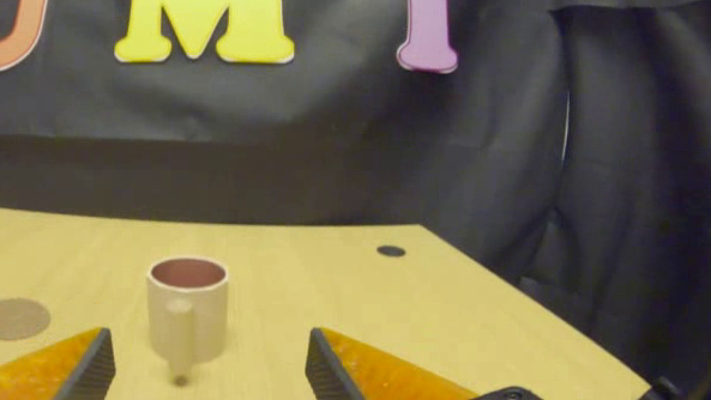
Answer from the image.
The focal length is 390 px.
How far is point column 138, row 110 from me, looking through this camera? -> about 61.4 cm
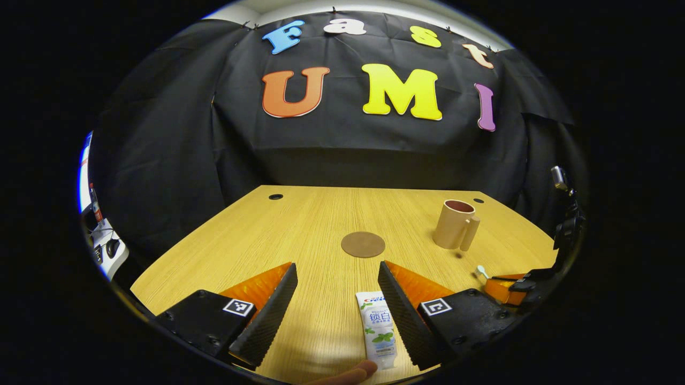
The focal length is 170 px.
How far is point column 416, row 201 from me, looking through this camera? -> about 54.1 cm
